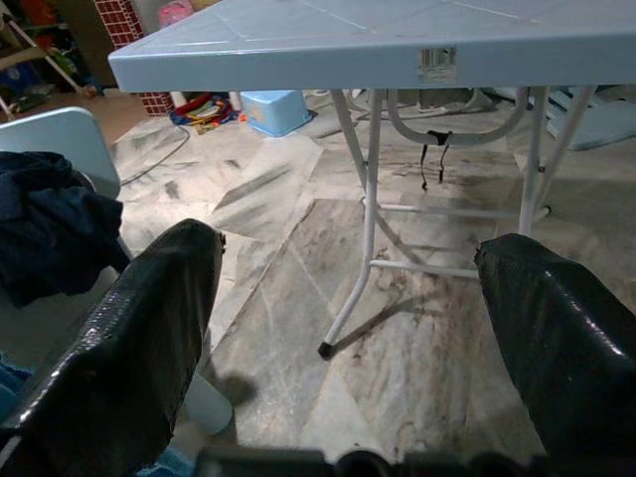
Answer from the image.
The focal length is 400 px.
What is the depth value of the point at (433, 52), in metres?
0.353m.
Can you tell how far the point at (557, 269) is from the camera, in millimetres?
76mm.
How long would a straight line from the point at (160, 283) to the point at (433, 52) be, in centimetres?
35.5cm.
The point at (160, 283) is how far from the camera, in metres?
0.068m.
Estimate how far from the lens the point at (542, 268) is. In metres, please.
0.077m.
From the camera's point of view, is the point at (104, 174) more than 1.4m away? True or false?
False.
